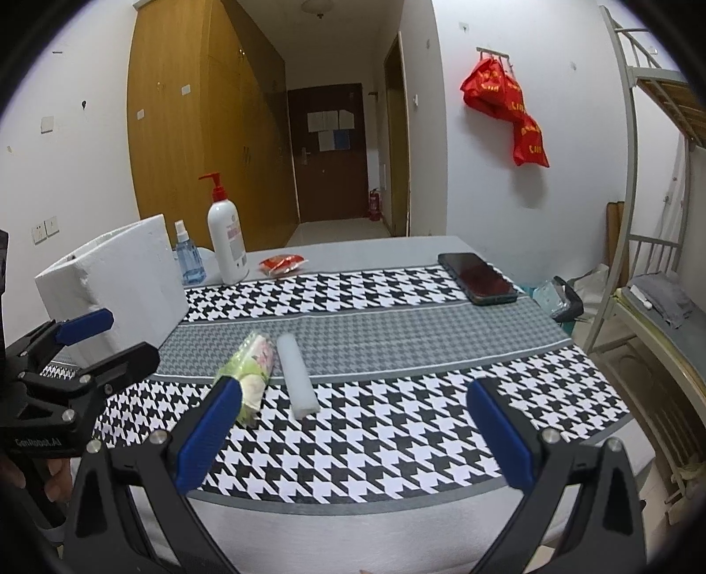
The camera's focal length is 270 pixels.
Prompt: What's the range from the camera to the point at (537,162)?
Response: It's roughly 1039 millimeters from the lens.

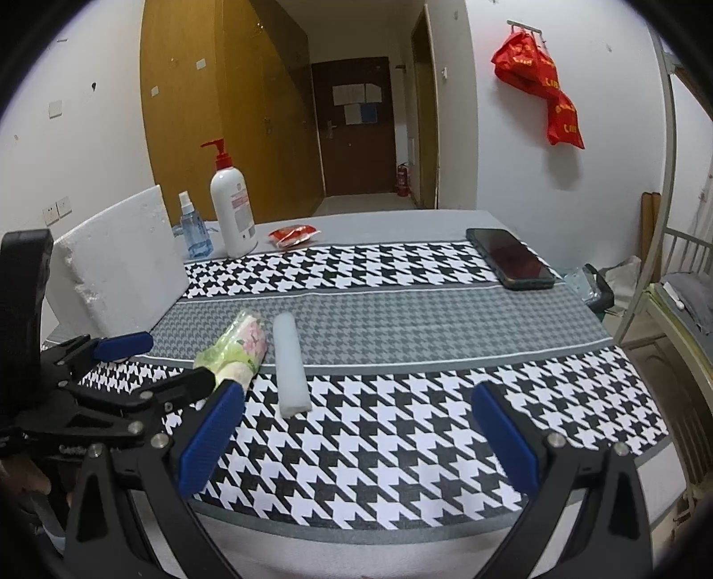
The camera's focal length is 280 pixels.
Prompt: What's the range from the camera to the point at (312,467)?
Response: It's roughly 146 millimeters from the lens.

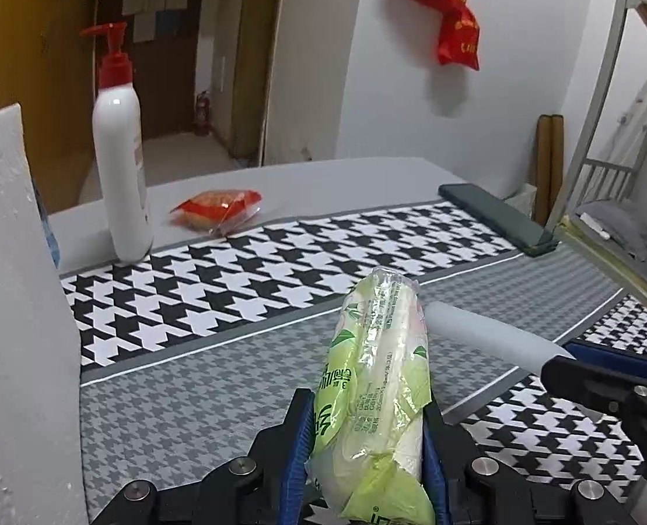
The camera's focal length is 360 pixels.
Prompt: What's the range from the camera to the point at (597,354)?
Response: It's roughly 128 millimeters from the lens.

